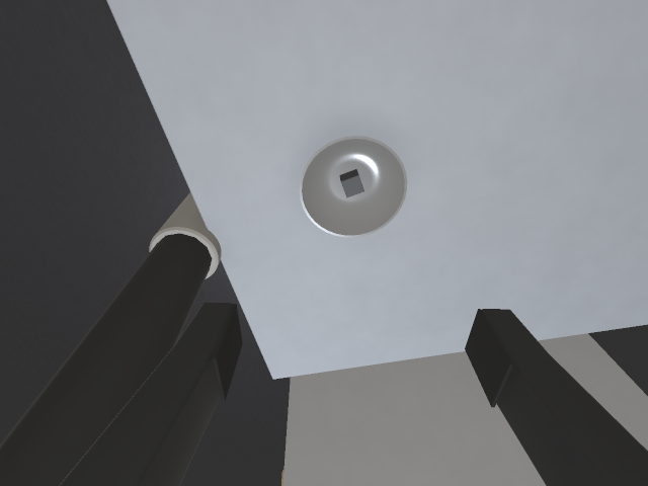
<question>How far apart are the cube seen at x=351, y=183 and the bowl seen at x=360, y=208 in real space, point to point? (Unit: millimeters) Format: JSON</question>
<answer>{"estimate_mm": 48}</answer>
<question>depth of the cube seen at x=351, y=183
(Unit: millimeters) Format: JSON</question>
<answer>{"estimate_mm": 378}</answer>
<question>How long would a straight line from the surface at x=474, y=213 to the surface at x=508, y=266 be? (Unit: millimeters) Format: JSON</question>
<answer>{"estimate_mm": 117}</answer>
<question>Estimate the distance from the camera to the surface at x=178, y=78. (Unit: millimeters) Format: JSON</question>
<answer>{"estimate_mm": 339}</answer>
